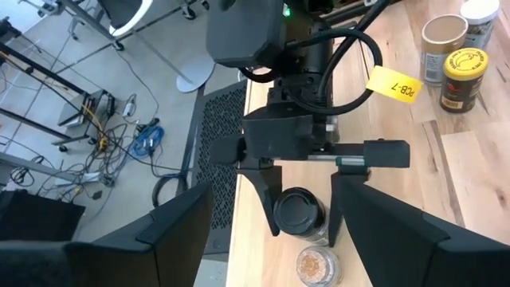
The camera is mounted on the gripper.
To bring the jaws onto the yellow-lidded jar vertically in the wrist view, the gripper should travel 4.2 cm up.
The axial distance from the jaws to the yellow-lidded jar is 28.0 cm.
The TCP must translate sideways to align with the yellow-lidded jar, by 28.2 cm right.
